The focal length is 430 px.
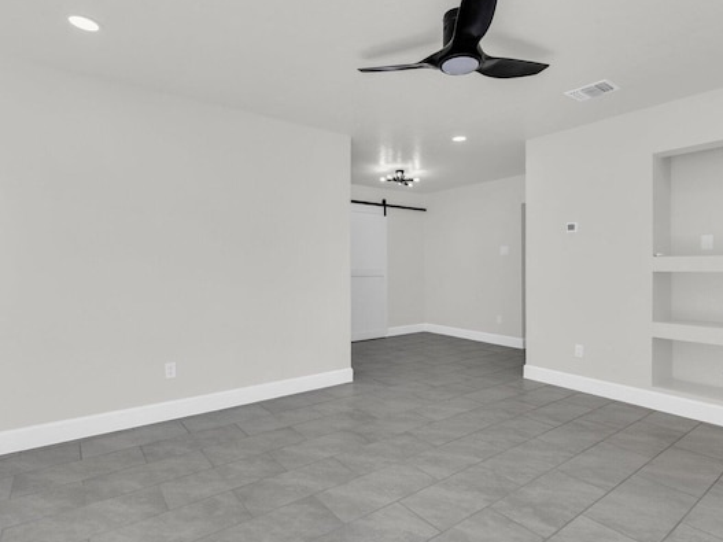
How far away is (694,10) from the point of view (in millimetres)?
2293

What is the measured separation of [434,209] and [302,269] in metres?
4.34

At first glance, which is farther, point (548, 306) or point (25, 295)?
point (548, 306)

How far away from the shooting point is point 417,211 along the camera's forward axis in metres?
8.15

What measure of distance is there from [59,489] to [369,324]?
5.32 meters

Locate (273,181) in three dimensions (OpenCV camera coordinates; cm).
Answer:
(-82, -84, 415)

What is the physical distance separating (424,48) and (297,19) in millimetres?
823

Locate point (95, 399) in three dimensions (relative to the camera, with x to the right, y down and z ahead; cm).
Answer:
(-197, 96, 333)

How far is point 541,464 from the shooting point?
269cm

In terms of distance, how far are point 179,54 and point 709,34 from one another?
11.0 feet

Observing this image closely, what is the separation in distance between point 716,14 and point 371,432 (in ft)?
11.1

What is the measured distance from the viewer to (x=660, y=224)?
3779 millimetres

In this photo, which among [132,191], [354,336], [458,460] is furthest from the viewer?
[354,336]

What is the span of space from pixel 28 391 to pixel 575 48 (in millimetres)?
4328

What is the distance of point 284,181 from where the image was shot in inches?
166

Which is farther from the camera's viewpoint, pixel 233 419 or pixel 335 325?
pixel 335 325

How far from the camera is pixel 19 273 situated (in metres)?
3.07

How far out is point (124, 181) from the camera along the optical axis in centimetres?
343

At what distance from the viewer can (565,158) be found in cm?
435

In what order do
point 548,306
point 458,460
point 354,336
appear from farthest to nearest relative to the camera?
point 354,336
point 548,306
point 458,460

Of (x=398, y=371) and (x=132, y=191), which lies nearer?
(x=132, y=191)

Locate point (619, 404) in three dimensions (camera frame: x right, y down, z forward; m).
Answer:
(2.35, 1.21, 3.83)

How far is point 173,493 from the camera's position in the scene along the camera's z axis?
2.45m
